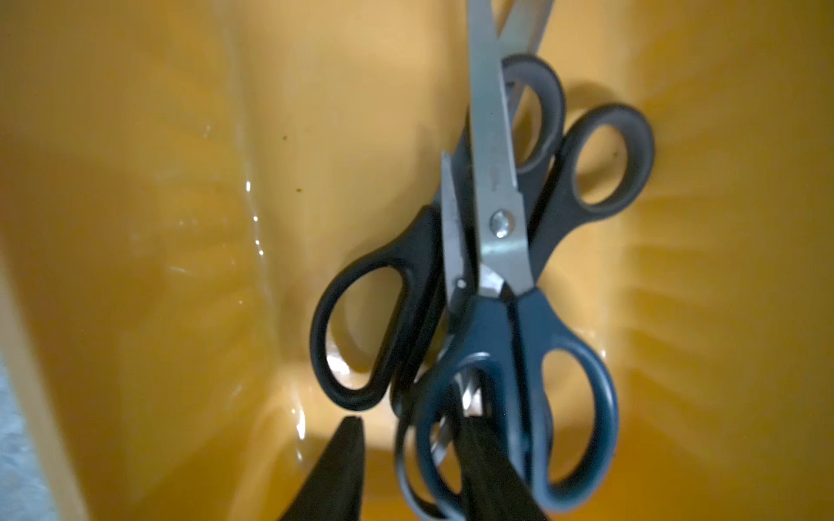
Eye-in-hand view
<question>What distance along the pointing axis separates the jaws from the scissors at x=412, y=254? Round it.</question>
<answer>1 inch.</answer>
<question>To get the tool pointing straight at the scissors at x=412, y=254, which way do I go and by how much?
a. right by 0 inches and down by 2 inches
b. right by 0 inches and up by 2 inches</question>
<answer>b.</answer>
